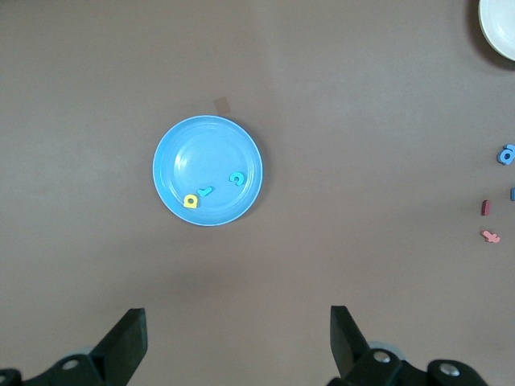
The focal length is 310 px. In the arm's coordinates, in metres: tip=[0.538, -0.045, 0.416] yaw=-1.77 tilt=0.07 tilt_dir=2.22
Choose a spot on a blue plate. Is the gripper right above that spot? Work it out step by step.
Blue plate: pixel (206, 152)
Where the gripper would land: (265, 198)
Offset right in the picture ≈ -0.106 m
Offset up in the picture ≈ 0.086 m
Picture right, in the arm's axes = (cos(yaw), sin(yaw)) = (cos(-1.77), sin(-1.77)) = (-0.198, -0.980)
Picture up, in the arm's axes = (-sin(yaw), cos(yaw)) = (0.980, -0.198)
Move = offset right * picture right + offset up * picture up = -0.106 * (-0.198, -0.980) + 0.086 * (0.980, -0.198) = (0.105, 0.087) m
New position = tip + move = (0.538, -0.045) + (0.105, 0.087) = (0.643, 0.042) m
Length of the move = sqrt(0.105^2 + 0.087^2) = 0.136 m
Lined up (within 0.02 m)? 0.136 >= 0.02, so no
